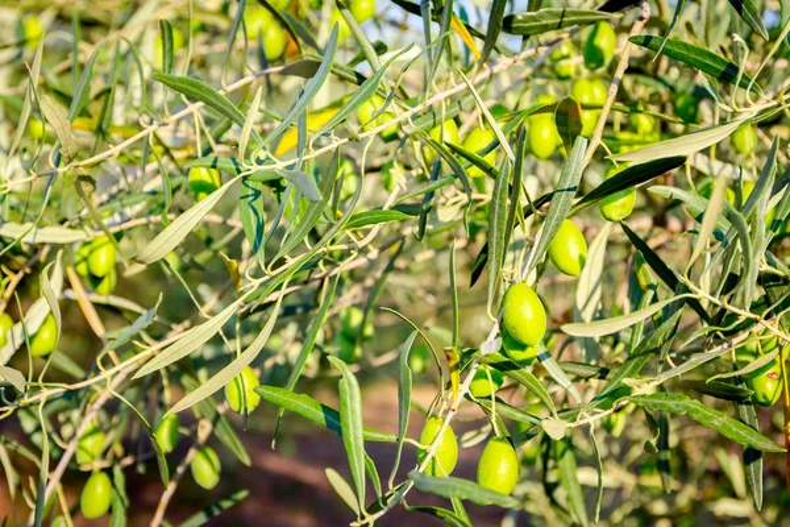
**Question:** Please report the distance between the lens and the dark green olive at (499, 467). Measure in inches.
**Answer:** 16.7

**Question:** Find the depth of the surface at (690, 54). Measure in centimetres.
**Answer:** 44.9

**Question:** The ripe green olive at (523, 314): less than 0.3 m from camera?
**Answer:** No

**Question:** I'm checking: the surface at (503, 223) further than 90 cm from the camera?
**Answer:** No

